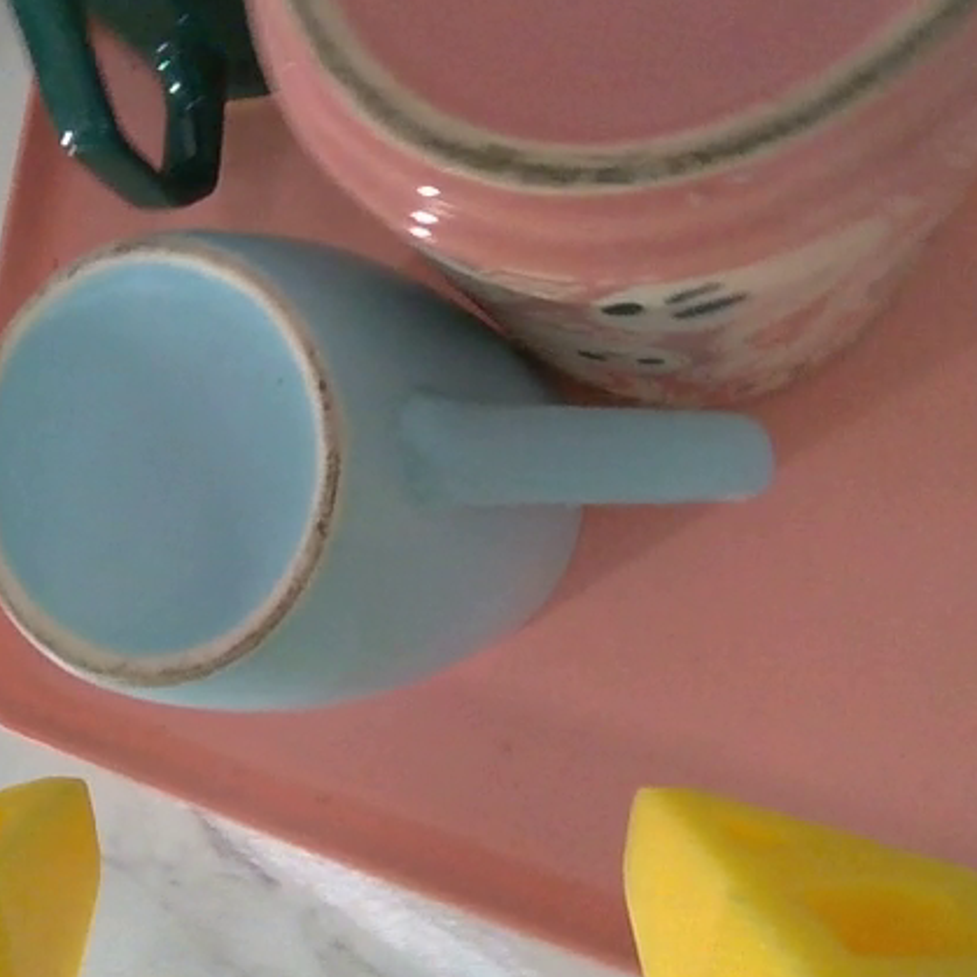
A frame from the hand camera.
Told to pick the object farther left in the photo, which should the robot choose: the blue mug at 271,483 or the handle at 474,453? the blue mug
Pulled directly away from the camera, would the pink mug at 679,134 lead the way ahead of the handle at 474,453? no
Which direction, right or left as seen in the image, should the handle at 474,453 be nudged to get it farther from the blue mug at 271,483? right
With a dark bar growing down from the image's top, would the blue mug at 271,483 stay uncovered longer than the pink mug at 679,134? yes
